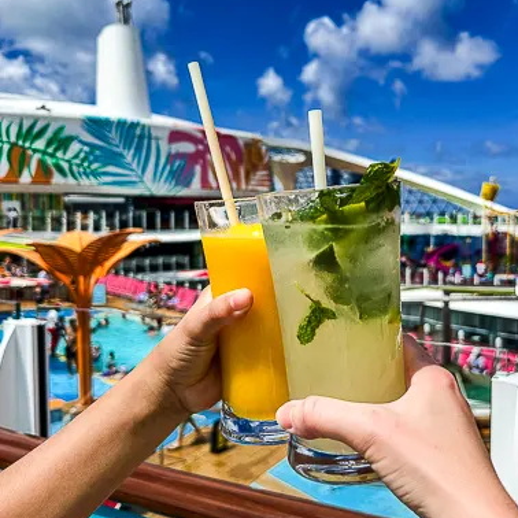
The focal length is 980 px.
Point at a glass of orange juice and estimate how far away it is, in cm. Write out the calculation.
Location: (247, 333)
Opposite edges: (236, 202), (261, 443)
Apparent span = sqrt((261 - 236)^2 + (443 - 202)^2) = 242 px
True span ≈ 13.7 cm
Depth = focal length * true span / apparent span = 980 * 13.7 / 242 = 55.5 cm
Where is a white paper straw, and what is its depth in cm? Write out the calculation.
Location: (213, 141)
Opposite edges: (192, 63), (235, 224)
Apparent span = sqrt((235 - 192)^2 + (224 - 63)^2) = 167 px
True span ≈ 9.8 cm
Depth = focal length * true span / apparent span = 980 * 9.8 / 167 = 57.5 cm
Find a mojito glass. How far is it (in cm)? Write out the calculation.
Location: (337, 306)
Opposite edges: (335, 188), (343, 481)
Apparent span = sqrt((343 - 335)^2 + (481 - 188)^2) = 293 px
True span ≈ 15.6 cm
Depth = focal length * true span / apparent span = 980 * 15.6 / 293 = 52.2 cm
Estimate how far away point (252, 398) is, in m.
0.559
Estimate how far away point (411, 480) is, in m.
0.439
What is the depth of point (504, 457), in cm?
75.8
